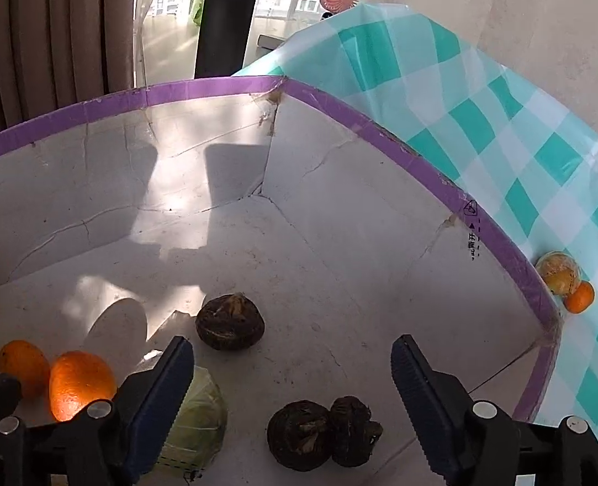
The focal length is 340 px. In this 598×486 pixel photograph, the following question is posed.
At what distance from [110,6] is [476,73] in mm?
632

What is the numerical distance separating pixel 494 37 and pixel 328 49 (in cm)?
69.2

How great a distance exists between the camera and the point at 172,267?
24.3 centimetres

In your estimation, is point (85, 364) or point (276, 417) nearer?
point (85, 364)

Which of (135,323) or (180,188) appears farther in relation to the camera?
(180,188)

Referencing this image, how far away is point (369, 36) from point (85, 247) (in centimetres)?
29.5

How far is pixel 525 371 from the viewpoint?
4.93 inches

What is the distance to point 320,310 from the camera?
243 millimetres

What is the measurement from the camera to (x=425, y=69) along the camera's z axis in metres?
0.29

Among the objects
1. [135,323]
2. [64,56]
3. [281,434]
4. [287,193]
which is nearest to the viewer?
[281,434]

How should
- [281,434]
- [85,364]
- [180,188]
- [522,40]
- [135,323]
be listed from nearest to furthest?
[85,364] < [281,434] < [135,323] < [180,188] < [522,40]

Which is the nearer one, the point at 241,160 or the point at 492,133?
the point at 241,160

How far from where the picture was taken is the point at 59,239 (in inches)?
8.39

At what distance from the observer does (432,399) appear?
7.7 cm

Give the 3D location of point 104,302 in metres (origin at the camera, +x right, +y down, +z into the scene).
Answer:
(-0.137, 0.041, 0.210)

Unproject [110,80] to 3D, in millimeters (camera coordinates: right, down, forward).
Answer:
(-390, -344, 573)

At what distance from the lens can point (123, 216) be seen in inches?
9.51

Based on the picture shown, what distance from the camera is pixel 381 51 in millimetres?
265

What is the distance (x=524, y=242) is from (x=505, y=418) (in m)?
0.35

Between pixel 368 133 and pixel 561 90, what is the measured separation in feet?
2.83

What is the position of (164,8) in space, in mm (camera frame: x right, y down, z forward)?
(-376, -671, 742)

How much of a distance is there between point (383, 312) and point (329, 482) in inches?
4.94

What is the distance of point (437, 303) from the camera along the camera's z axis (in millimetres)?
200
